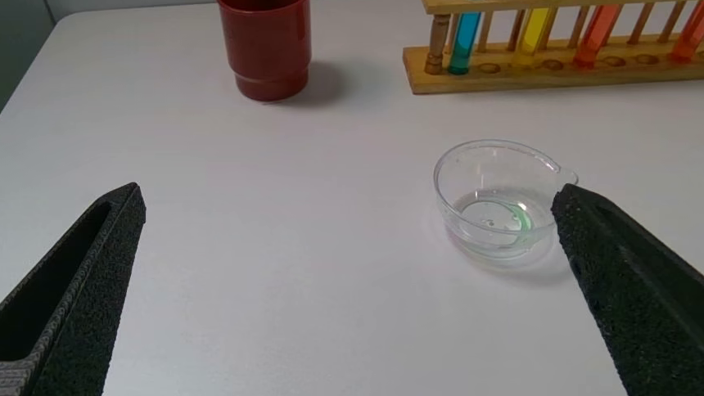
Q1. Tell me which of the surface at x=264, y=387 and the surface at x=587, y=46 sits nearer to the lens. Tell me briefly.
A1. Looks like the surface at x=264, y=387.

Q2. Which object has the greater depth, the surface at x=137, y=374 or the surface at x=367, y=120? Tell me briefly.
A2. The more distant is the surface at x=367, y=120.

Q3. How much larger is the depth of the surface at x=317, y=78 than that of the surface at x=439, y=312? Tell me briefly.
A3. The surface at x=317, y=78 is farther by 182 millimeters.

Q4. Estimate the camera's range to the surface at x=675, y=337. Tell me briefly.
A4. I'd estimate 85 millimeters.

